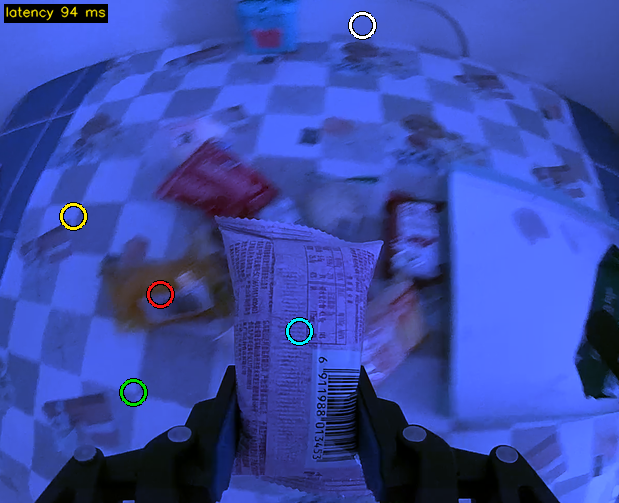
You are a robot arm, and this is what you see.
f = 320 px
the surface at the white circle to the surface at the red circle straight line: 47.2 cm.
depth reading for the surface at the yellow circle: 29.1 cm.
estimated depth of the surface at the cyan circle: 9.0 cm.
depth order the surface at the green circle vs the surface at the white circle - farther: The surface at the white circle.
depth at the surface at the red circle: 21.1 cm.
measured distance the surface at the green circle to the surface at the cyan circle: 21.7 cm.
